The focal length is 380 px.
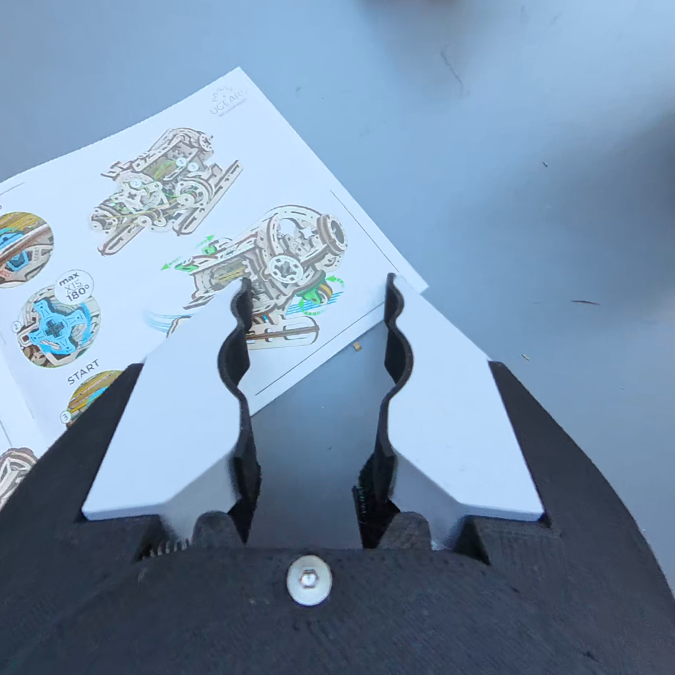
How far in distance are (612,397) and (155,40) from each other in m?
0.26

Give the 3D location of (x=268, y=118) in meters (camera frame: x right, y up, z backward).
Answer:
(-0.033, 0.103, -0.170)

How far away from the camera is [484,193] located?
165mm

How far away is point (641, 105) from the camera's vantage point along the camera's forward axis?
175 mm

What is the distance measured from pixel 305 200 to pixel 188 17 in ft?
0.40

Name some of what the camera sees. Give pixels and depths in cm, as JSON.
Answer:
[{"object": "open instruction booklet", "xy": [161, 254], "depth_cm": 15.3}]

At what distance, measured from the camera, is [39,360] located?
0.464 feet

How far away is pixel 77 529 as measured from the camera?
6.0 cm

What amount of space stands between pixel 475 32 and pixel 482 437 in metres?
0.21

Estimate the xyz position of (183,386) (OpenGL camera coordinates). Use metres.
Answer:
(-0.035, -0.011, -0.085)

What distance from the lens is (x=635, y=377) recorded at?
0.15m

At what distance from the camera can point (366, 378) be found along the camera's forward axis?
0.15m

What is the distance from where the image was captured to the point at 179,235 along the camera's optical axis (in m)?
0.15

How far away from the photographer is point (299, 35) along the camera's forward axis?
181mm

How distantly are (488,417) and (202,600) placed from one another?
0.195 feet
